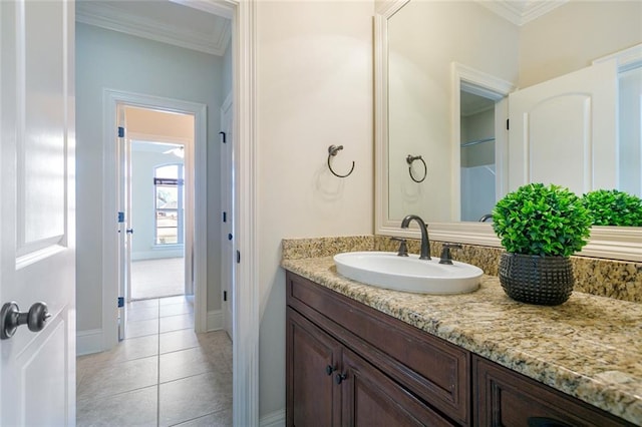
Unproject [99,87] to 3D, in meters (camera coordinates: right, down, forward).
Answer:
(-1.76, -1.00, 2.28)

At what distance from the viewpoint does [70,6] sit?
924mm

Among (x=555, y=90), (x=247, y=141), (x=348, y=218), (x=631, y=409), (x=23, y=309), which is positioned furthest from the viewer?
(x=348, y=218)

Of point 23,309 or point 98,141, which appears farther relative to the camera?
point 98,141

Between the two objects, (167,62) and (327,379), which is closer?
(327,379)

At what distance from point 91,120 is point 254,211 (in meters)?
1.92

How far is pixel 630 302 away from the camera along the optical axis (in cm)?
75

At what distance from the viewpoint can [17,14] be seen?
58 cm

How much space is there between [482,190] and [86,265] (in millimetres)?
2776

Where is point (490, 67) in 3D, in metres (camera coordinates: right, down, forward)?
(0.70, -0.61, 1.19)

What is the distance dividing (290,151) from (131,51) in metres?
2.05

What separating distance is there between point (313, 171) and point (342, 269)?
60 centimetres

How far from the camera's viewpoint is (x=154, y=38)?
247 centimetres

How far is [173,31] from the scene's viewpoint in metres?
2.48

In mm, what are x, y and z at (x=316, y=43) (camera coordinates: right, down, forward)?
(-23, -872, 1475)

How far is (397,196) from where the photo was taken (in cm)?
156

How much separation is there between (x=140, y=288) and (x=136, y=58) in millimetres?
3143

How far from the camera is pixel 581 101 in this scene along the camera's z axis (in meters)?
0.92

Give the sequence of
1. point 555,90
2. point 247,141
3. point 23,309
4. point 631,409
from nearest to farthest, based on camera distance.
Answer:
1. point 631,409
2. point 23,309
3. point 555,90
4. point 247,141

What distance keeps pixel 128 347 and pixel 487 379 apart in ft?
8.92

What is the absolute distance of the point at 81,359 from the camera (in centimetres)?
215

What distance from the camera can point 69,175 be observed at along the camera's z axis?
900 millimetres

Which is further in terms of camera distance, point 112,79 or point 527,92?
point 112,79
